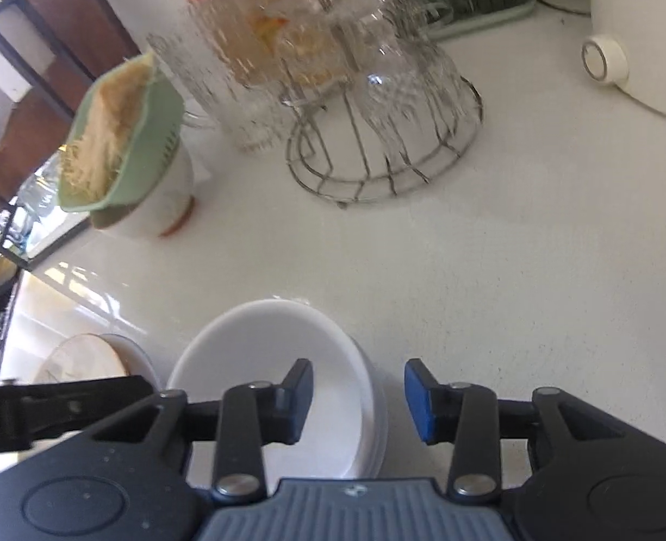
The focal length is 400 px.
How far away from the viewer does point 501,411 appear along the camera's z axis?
85 mm

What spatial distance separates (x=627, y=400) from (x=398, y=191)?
201 mm

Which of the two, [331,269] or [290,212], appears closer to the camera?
[331,269]

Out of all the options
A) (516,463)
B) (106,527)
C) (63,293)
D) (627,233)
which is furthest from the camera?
(63,293)

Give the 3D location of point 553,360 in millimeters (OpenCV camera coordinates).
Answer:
(115, 47, 185)

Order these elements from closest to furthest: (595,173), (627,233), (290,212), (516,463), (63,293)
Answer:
(516,463), (627,233), (595,173), (290,212), (63,293)

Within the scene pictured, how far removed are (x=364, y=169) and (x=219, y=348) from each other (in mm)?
179

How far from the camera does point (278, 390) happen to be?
0.098m

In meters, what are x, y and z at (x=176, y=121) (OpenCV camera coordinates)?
(-0.134, -0.126, 0.308)

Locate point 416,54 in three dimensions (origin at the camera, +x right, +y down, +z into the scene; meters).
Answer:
(0.047, -0.126, 0.205)

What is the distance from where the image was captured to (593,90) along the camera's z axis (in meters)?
0.252

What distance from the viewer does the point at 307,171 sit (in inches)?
12.81

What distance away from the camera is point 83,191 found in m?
0.308

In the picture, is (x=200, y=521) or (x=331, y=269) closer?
(x=200, y=521)

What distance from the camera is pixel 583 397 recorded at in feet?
0.553

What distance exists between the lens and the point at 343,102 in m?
0.351

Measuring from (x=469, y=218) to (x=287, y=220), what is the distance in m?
0.138

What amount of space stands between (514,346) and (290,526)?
0.598 ft

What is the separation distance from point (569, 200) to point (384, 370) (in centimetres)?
15.8

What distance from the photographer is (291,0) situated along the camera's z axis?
0.255 m

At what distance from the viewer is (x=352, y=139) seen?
32.1cm

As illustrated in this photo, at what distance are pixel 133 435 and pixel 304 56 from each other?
29.4cm

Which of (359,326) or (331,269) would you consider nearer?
(359,326)
